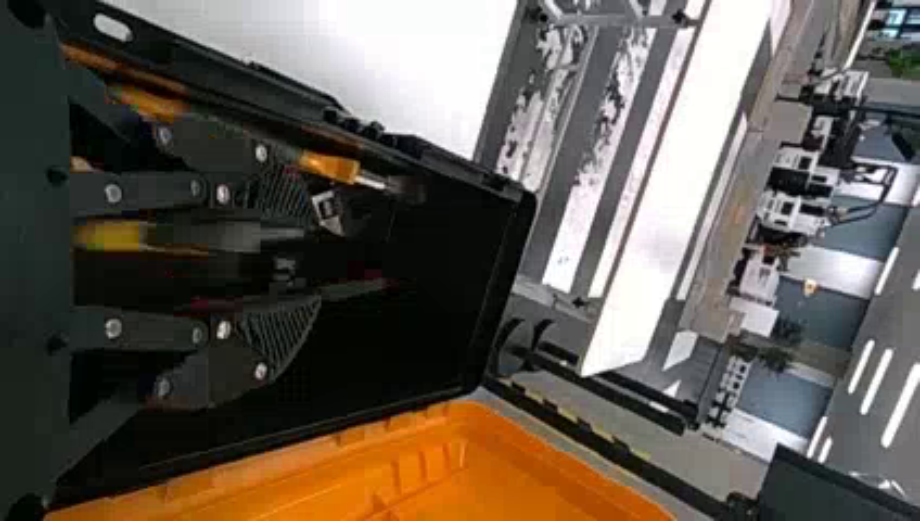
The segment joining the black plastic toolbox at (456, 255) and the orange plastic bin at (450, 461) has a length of 0.17 metres.
